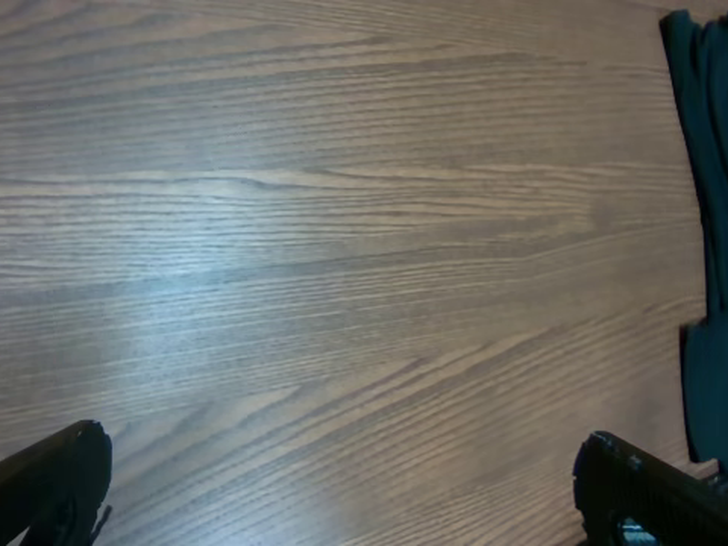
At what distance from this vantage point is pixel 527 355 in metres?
0.471

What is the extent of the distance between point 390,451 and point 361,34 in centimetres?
35.1

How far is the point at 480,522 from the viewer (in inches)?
16.66

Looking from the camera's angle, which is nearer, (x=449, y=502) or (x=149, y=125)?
(x=149, y=125)

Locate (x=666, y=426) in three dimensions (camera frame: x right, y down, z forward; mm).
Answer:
(335, 171, 554)

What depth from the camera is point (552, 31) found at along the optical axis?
0.545 meters

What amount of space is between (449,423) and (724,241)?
1.529ft

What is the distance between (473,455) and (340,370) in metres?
0.148

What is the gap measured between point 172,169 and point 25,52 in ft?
0.370

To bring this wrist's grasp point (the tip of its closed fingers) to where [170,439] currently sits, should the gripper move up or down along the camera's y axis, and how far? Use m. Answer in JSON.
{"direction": "down", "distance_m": 0.075}

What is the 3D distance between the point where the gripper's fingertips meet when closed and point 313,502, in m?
0.296

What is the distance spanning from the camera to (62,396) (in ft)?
0.958

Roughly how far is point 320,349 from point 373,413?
68mm

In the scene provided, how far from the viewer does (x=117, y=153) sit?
12.72 inches

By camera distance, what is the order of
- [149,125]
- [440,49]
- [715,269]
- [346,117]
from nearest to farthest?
1. [149,125]
2. [346,117]
3. [440,49]
4. [715,269]

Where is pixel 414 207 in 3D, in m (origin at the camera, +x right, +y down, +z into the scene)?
(0.044, -0.057, 0.431)

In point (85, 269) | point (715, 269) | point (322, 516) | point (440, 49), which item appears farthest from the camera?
point (715, 269)

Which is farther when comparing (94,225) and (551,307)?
(551,307)

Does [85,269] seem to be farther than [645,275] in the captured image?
No

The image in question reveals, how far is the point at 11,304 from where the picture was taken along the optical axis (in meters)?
0.285

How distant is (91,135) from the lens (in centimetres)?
31.7

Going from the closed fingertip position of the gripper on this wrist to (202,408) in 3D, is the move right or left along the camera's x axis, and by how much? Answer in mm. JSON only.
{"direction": "left", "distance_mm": 105}

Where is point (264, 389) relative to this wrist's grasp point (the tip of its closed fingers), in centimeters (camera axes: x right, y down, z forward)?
(-6.7, 4.9, 25.5)

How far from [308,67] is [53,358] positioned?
0.283 meters

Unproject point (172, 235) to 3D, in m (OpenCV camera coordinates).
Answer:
(-0.132, -0.025, 0.333)

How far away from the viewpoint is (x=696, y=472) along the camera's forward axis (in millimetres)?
567

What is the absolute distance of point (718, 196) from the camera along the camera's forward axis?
63.8 cm
